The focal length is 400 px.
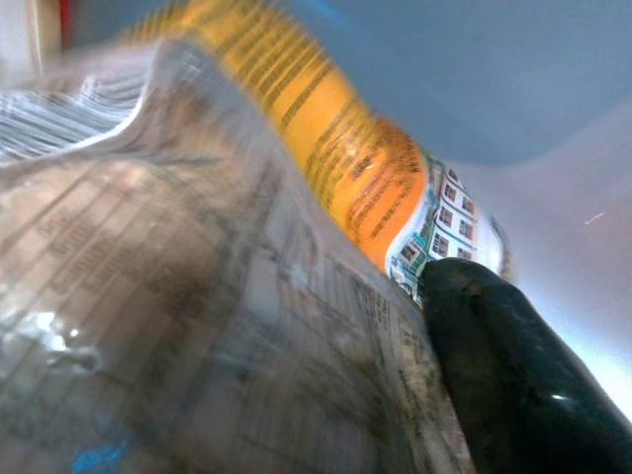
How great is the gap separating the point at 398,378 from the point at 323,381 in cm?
1.7

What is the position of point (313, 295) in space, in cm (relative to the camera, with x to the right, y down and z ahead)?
(-0.1, 1.2, 7.7)

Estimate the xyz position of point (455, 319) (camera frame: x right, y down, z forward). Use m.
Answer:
(0.027, 0.017, 0.076)

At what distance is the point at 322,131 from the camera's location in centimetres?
9.6

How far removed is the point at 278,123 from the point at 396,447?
6.9 cm

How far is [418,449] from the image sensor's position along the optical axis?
0.232ft

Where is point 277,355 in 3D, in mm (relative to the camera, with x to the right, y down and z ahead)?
(-6, 20, 65)

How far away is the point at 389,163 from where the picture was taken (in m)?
0.104

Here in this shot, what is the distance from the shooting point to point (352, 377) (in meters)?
0.072

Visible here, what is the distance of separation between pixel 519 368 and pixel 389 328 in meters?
0.027

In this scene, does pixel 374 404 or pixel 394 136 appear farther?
pixel 394 136

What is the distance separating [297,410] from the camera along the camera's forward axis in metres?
0.063

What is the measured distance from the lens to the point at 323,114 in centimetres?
9.6

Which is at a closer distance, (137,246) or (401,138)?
(137,246)

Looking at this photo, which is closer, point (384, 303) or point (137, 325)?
point (137, 325)

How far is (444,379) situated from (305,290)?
32mm

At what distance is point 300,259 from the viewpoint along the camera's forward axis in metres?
0.080

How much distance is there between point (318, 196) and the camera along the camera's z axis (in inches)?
3.73

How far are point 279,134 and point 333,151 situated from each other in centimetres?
1.5

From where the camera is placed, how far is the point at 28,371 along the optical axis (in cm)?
5.7
